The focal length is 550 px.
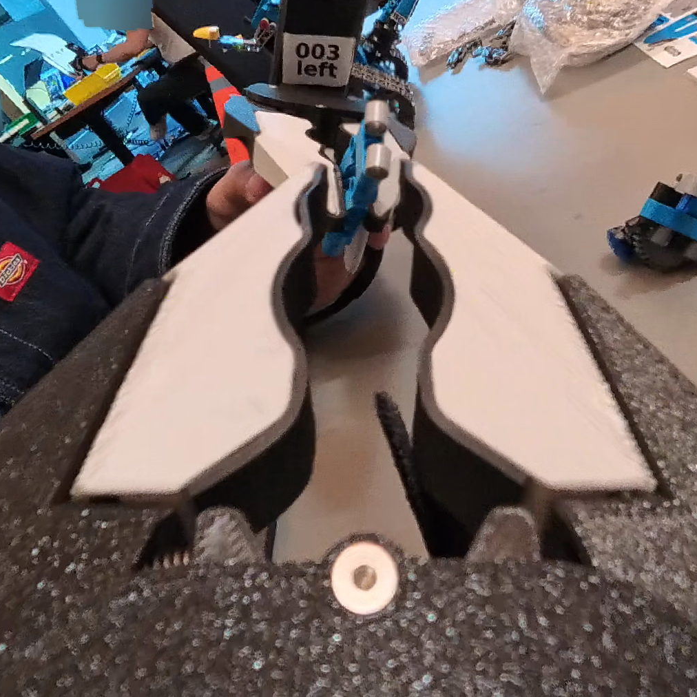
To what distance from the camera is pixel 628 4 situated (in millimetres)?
345

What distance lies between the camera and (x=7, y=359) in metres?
0.307

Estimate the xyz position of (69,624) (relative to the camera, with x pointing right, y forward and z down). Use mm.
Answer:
(-24, 56, 22)

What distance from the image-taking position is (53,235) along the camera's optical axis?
1.285ft

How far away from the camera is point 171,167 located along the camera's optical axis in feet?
12.248

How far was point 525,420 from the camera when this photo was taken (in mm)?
73

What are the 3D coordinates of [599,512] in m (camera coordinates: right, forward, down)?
(0.028, 0.065, 0.016)

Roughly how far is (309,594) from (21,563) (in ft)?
0.100

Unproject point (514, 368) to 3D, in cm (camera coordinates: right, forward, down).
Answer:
(2.3, 7.9, 0.1)

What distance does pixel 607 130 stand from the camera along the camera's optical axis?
12.97 inches

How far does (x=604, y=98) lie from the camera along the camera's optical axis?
0.352m

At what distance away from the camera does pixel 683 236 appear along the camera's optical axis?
8.91 inches

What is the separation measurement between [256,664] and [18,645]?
0.073 feet

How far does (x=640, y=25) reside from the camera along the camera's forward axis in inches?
13.50
